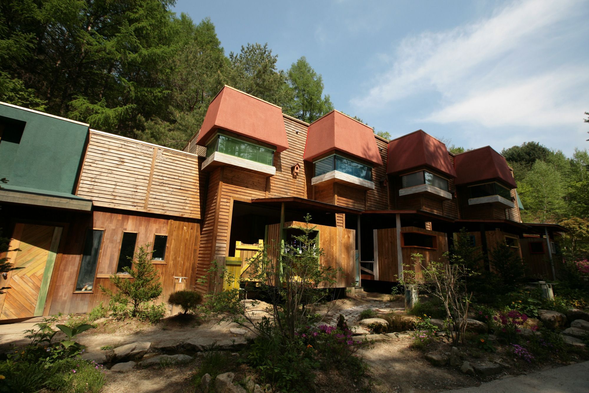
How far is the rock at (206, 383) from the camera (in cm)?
351.6
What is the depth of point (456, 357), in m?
4.809
